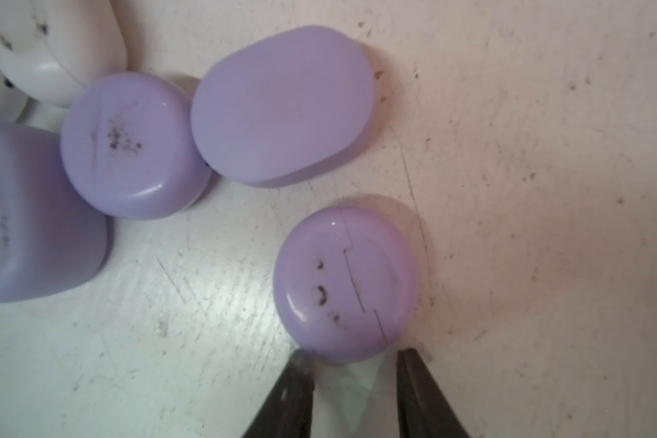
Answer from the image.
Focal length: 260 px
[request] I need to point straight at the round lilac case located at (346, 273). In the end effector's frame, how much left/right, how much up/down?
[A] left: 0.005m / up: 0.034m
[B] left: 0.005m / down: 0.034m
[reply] A
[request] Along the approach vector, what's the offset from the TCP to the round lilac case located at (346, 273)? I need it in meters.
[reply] 0.006m
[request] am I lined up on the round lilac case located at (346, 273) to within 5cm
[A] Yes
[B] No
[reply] A
